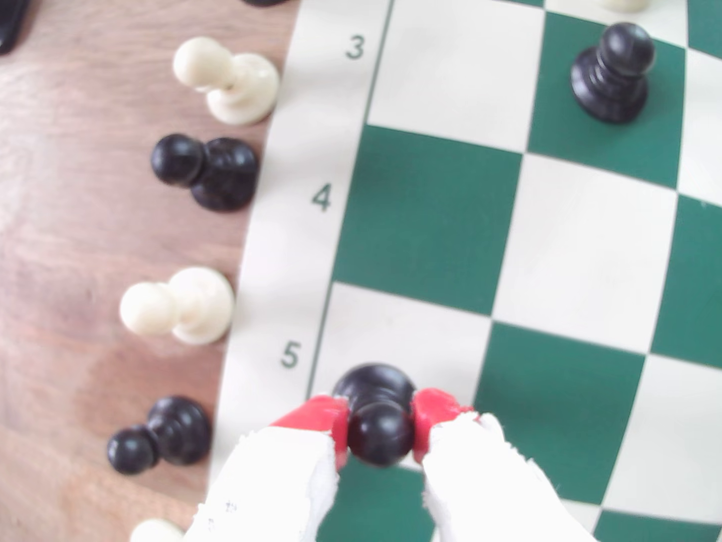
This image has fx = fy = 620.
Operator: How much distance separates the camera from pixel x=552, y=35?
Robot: 12.9 cm
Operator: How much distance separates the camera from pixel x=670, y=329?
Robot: 12.3 cm
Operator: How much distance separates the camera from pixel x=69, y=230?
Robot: 16.2 cm
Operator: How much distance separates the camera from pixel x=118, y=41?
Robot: 15.9 cm
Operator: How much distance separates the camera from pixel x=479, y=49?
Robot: 13.4 cm
